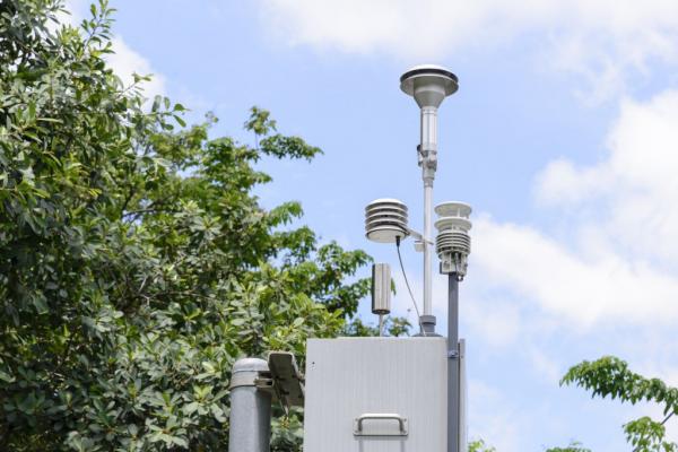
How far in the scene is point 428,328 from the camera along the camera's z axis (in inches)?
491

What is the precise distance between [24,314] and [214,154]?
51.2 feet

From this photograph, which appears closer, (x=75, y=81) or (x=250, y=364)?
(x=250, y=364)

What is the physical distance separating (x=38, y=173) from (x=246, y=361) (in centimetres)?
595

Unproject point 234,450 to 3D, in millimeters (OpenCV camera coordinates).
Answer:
(-624, 1338, 10382)

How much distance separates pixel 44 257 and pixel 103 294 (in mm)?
1971

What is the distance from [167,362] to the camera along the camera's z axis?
17899 millimetres

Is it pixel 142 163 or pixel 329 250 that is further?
pixel 329 250

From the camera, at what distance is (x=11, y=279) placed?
53.9 feet

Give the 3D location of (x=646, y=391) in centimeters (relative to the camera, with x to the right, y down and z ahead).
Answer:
(395, 212, 2233)

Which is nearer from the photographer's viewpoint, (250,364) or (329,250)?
(250,364)

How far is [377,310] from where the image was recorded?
11.3 meters

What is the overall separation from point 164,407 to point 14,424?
1.63 m

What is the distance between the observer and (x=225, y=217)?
77.1 ft

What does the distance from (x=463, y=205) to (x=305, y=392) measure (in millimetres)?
2096

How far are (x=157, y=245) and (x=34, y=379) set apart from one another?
5591 mm

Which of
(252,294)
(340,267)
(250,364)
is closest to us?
(250,364)

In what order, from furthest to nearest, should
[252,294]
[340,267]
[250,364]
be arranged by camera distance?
1. [340,267]
2. [252,294]
3. [250,364]

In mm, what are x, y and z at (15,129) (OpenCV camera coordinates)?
(-2964, -885, 15932)

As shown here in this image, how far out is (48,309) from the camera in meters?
16.8

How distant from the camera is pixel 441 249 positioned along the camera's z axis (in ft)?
37.7

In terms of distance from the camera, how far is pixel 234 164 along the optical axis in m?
33.1

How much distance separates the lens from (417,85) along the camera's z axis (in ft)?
46.3
